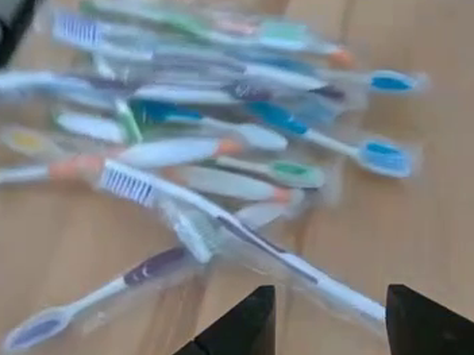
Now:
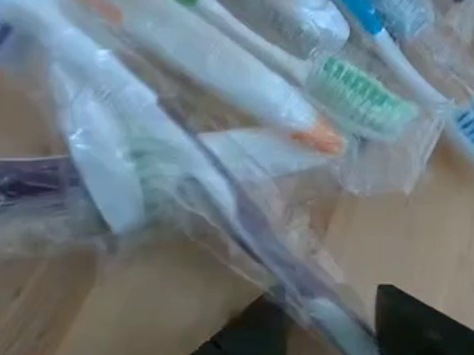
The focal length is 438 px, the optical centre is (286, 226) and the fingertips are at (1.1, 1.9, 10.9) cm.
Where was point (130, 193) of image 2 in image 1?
[207, 250]
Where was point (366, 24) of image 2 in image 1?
[297, 131]
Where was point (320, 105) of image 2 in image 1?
[280, 183]
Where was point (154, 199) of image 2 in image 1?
[212, 246]
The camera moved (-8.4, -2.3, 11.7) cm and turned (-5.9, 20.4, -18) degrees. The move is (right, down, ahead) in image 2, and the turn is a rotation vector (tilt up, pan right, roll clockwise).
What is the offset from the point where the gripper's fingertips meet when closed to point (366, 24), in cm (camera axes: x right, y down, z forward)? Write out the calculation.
In image 1: (297, 131)
Lens distortion: small
With the camera's turn undone = (297, 131) rotated by (5.9, -20.4, 18) degrees = (176, 61)
Shift in x = 176 − 366 = -190 px
Pixels from centre = 176 − 286 = -110 px
Depth = (focal length × move right − pixels from centre × move ahead) / shift = (438 × (-8.4) − (-110) × 11.7) / (-190) = (-3679.2 − (-1287)) / (-190) = -2392.2 / (-190) = 12.6 cm
Right of the camera = (x − centre x) × depth / focal length = (366 − 286) × 12.6 / 438 = 2.3 cm
Down from the camera = (y − centre y) × depth / focal length = (24 − 226) × 12.6 / 438 = -5.8 cm
From the fingertips = (right, down, depth) − fingertips = (2.3, -5.8, 12.6) − (1.1, 1.9, 10.9) = (1.2, -7.7, 1.7) cm
Would closing now pinch that exact spot? no
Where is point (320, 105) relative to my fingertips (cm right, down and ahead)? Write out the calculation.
In image 1: (280, 183)
Lens distortion: small
With the camera's turn undone = (280, 183) rotated by (5.9, -20.4, 18) degrees = (140, 107)
Shift in x = 140 − 320 = -180 px
Pixels from centre = 140 − 286 = -146 px
Depth = (focal length × move right − pixels from centre × move ahead) / shift = (438 × (-8.4) − (-146) × 11.7) / (-180) = (-3679.2 − (-1708.2)) / (-180) = -1971 / (-180) = 10.9 cm
Right of the camera = (x − centre x) × depth / focal length = (320 − 286) × 10.9 / 438 = 0.8 cm
Down from the camera = (y − centre y) × depth / focal length = (105 − 226) × 10.9 / 438 = -3.0 cm
From the fingertips = (right, down, depth) − fingertips = (0.8, -3.0, 10.9) − (1.1, 1.9, 10.9) = (-0.3, -4.9, 0.0) cm
Would closing now pinch that exact spot? no
